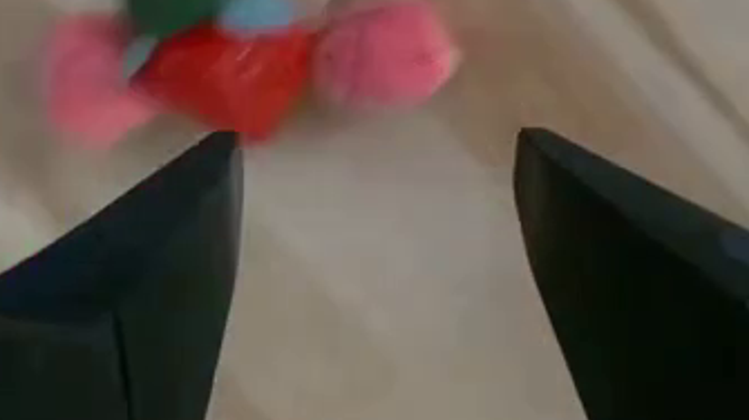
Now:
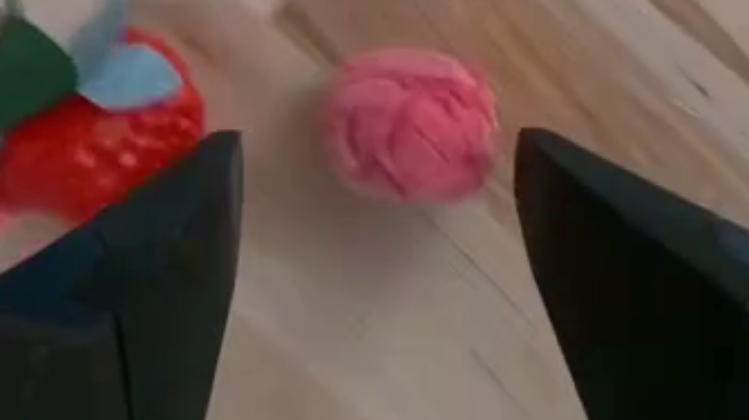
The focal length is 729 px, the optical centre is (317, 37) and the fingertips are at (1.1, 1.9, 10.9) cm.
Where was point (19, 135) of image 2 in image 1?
[170, 44]
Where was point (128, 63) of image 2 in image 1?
out of view
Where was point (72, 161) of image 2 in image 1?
[209, 70]
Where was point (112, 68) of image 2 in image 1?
[247, 1]
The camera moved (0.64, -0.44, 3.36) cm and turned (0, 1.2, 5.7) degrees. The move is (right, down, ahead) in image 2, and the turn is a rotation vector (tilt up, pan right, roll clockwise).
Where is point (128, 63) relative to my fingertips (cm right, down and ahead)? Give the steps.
Same point in image 1: out of view, so can't triangulate
Depth by eye ≈ 10.3 cm
Right of the camera = (x - centre x) · depth / focal length = (128 - 317) · 10.3 / 729 = -2.7 cm
Down from the camera = (y - centre y) · depth / focal length = (63 - 37) · 10.3 / 729 = 0.4 cm
Offset = (right, down, depth) - fingertips = (-2.7, 0.4, 10.3) - (1.1, 1.9, 10.9) = (-3.8, -1.5, -0.6) cm
Between the fingers? maybe
